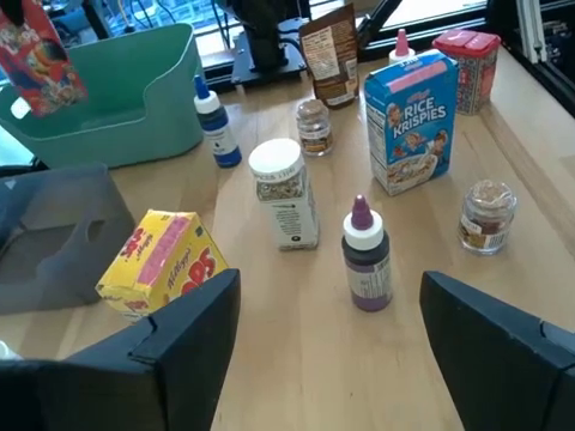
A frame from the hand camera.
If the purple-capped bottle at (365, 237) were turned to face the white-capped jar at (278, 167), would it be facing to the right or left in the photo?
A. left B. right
A. left
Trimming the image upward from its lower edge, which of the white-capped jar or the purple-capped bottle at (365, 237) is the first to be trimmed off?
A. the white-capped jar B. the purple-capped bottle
B. the purple-capped bottle
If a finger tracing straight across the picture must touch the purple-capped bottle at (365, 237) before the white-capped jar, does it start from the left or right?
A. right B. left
A. right
